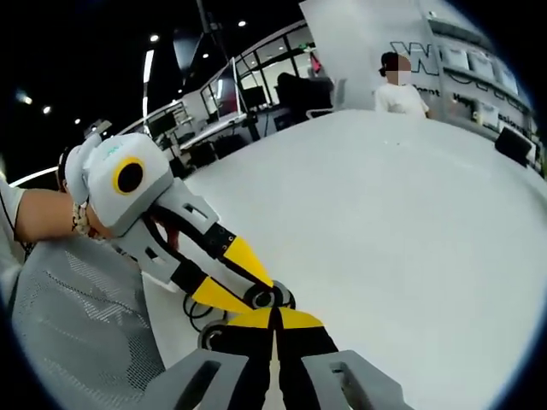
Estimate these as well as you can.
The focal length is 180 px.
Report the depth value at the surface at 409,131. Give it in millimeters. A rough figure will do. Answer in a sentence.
I'd estimate 425 millimeters.
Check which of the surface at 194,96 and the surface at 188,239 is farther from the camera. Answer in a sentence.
The surface at 194,96 is the more distant one.
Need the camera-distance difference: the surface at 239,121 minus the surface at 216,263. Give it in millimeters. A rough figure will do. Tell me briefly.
Just about 370 millimeters.
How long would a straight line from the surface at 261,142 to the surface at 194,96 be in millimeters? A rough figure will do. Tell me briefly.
Close to 4959 millimeters.
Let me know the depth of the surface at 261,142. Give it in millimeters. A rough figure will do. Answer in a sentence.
It's 608 millimeters away.
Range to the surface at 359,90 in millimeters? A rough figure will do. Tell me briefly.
1494 millimeters, roughly.
